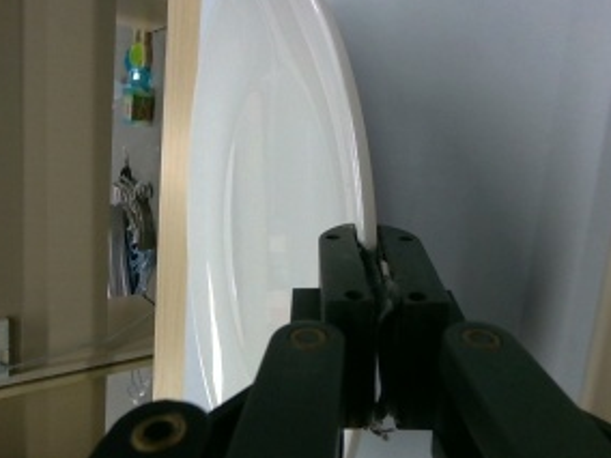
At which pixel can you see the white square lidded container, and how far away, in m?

Can't see any white square lidded container

How far off is the point at (x=130, y=360) from whoever took this picture? Report lengths in m.

1.520

Give a pixel on the plate, and its distance along the optical axis in m.

(x=270, y=190), 0.202 m

